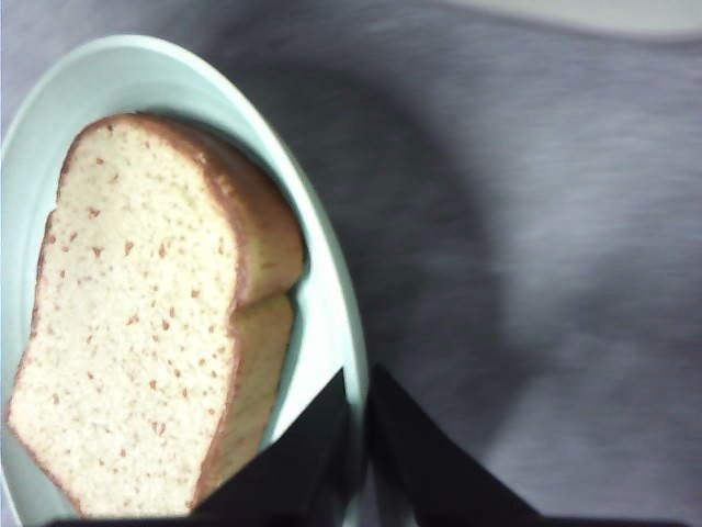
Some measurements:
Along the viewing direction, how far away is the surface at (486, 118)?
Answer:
That's 5.7 inches.
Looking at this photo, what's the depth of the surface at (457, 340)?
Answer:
I'd estimate 5.6 inches.
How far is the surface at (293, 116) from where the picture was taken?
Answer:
Close to 7.0 inches.
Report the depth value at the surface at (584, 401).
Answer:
Depth: 5.0 inches.
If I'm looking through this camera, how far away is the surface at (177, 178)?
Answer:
It's about 5.3 inches away.
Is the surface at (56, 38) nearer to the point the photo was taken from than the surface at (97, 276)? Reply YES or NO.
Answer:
NO
